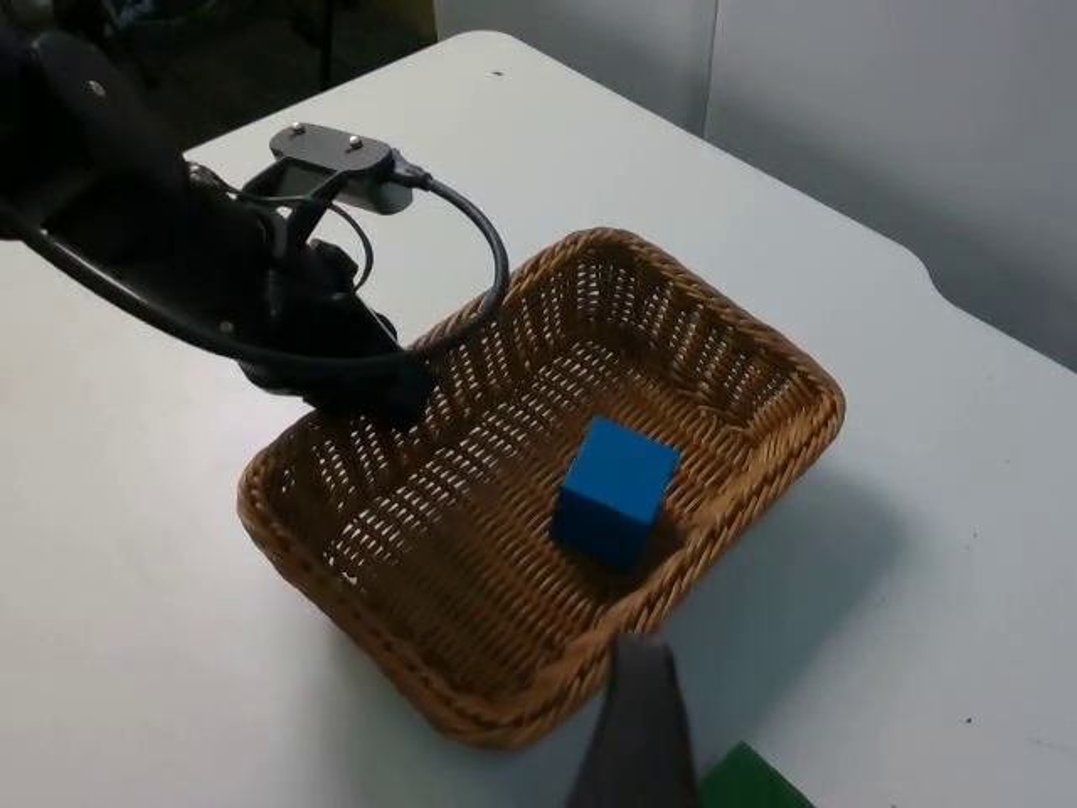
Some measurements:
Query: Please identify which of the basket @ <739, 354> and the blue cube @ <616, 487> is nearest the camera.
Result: The blue cube.
